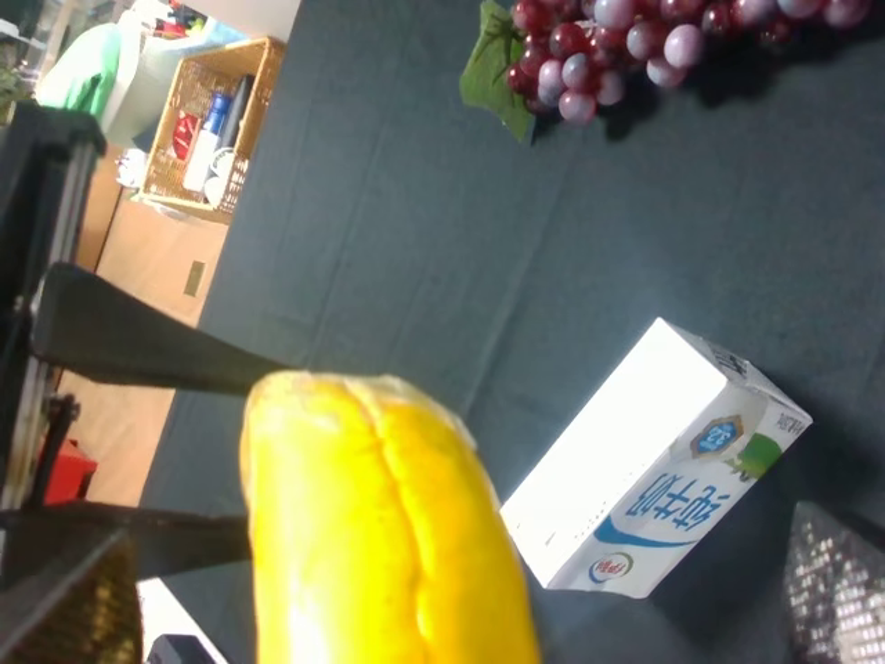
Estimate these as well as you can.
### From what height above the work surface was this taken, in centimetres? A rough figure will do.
roughly 33 cm

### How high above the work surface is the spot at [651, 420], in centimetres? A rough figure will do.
roughly 6 cm

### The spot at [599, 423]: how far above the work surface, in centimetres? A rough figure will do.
roughly 6 cm

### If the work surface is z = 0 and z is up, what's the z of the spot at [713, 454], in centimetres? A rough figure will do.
roughly 4 cm

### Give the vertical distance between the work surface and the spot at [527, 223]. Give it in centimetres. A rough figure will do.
roughly 0 cm

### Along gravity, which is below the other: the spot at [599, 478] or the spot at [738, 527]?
the spot at [738, 527]

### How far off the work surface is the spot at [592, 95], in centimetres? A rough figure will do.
roughly 2 cm

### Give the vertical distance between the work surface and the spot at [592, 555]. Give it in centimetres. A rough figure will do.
roughly 5 cm

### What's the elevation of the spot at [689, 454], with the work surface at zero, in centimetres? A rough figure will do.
roughly 5 cm

